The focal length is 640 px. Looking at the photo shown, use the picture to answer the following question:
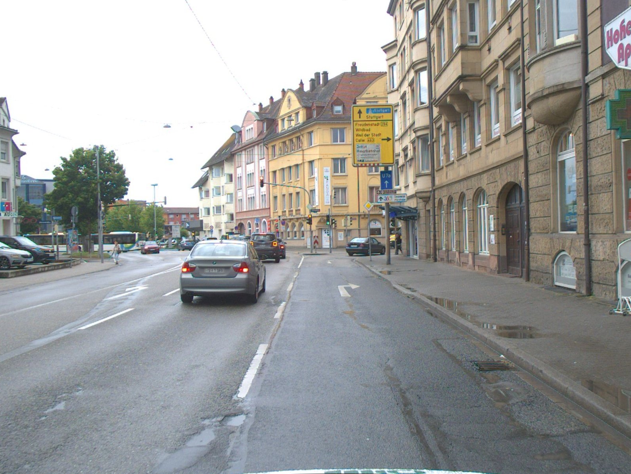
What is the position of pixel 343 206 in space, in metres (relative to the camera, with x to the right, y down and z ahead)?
(3.16, -3.27, 72.06)

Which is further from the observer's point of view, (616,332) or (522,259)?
(522,259)

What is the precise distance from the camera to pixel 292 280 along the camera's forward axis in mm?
21729

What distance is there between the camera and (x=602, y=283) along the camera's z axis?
13.1 meters

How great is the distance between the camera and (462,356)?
321 inches

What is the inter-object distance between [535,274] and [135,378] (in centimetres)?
1294

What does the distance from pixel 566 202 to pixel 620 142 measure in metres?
3.55

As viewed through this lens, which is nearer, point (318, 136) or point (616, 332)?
point (616, 332)

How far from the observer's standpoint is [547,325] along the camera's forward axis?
399 inches

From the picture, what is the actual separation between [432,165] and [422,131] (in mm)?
2041

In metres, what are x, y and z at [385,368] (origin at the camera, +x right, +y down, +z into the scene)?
(0.81, 1.45, 7.37)

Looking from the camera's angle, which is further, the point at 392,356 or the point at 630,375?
the point at 392,356

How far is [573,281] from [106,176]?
57035 millimetres

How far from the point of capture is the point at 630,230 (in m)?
12.3

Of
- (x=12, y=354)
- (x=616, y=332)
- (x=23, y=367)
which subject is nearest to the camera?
(x=23, y=367)

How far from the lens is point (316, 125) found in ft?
238

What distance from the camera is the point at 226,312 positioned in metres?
13.2

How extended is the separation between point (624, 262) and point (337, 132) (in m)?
67.9

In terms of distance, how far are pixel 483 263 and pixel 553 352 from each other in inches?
599

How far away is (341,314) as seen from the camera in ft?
41.3

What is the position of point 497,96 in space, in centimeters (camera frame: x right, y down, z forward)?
(626, -458, 2164)

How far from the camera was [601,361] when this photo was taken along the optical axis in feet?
23.4

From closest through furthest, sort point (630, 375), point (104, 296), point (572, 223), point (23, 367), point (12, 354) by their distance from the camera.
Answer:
point (630, 375) → point (23, 367) → point (12, 354) → point (572, 223) → point (104, 296)
